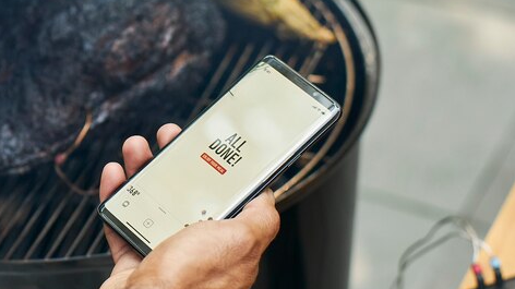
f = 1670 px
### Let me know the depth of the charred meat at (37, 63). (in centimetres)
116.0 cm.

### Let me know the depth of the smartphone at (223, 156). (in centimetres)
102.6 cm.

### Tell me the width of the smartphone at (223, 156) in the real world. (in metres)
0.059 m.

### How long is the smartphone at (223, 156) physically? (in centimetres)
15.0 cm.

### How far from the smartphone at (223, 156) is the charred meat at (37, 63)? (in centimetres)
19.2 cm.

